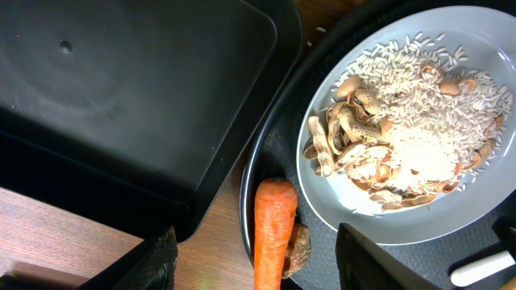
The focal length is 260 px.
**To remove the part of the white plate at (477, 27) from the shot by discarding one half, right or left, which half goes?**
right

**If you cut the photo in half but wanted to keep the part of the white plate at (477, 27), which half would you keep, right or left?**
right

